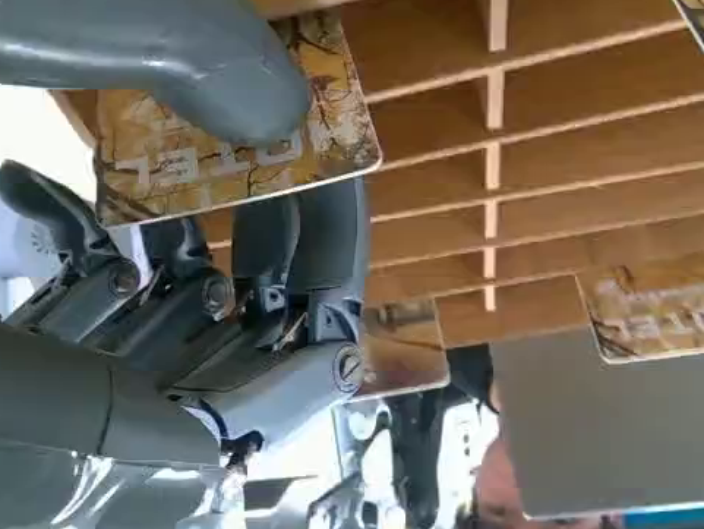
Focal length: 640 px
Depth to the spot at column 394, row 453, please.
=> That's 221.2 cm.
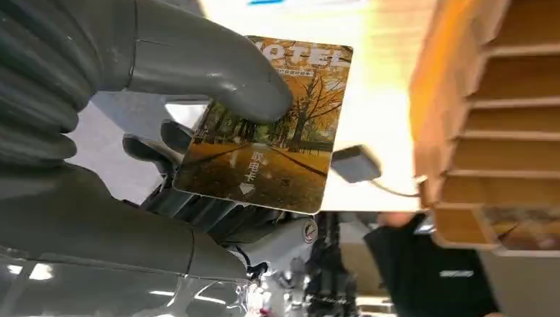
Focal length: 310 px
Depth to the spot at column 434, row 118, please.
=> That's 22.1 cm.
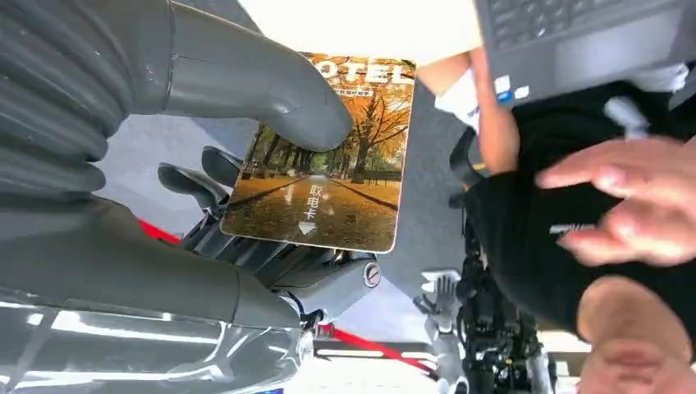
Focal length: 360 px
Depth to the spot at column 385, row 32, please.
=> That's 46.1 cm.
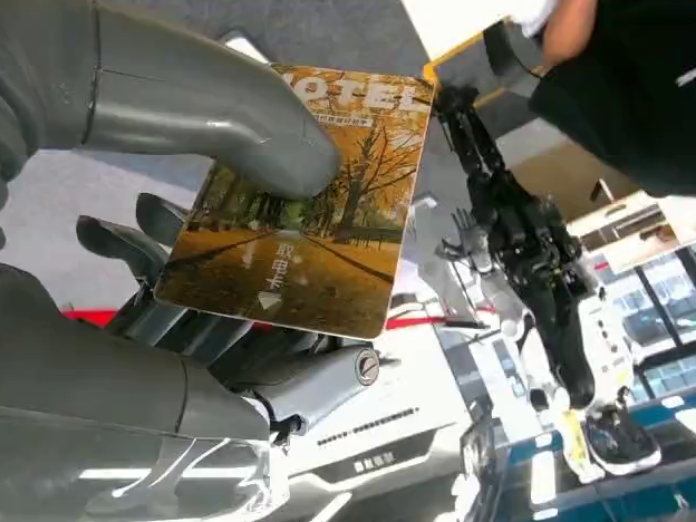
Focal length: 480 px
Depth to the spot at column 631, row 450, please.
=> That's 210.1 cm.
